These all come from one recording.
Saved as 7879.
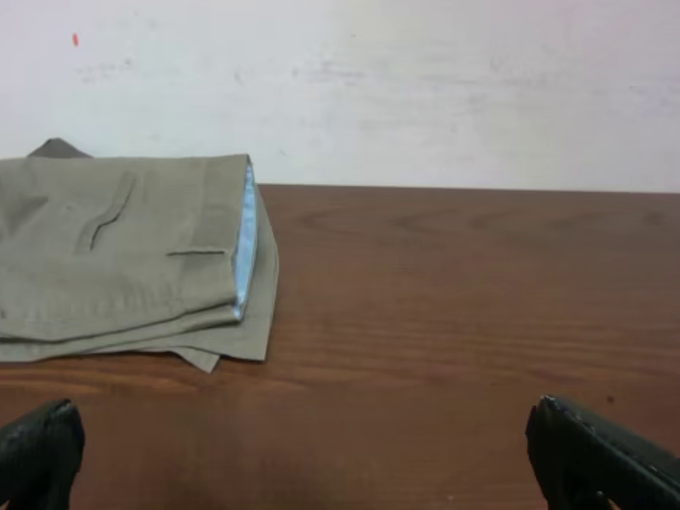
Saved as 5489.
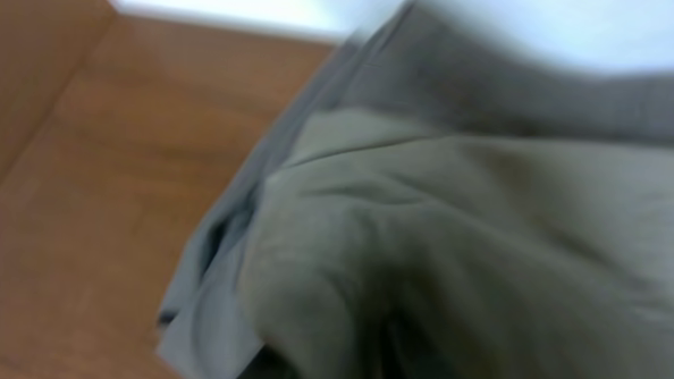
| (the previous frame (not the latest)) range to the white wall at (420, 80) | 55.4 cm |
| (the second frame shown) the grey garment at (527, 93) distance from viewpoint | 23.6 cm |
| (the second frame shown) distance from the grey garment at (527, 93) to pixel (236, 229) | 21.1 cm |
